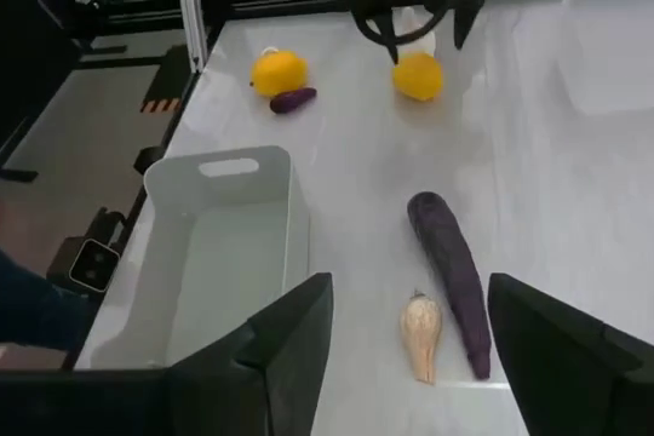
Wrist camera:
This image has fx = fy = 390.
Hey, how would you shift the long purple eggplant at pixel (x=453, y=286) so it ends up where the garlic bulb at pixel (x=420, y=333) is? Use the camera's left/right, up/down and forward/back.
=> 2.9cm left, 3.3cm down, 1.9cm back
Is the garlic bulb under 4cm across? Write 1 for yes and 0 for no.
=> 1
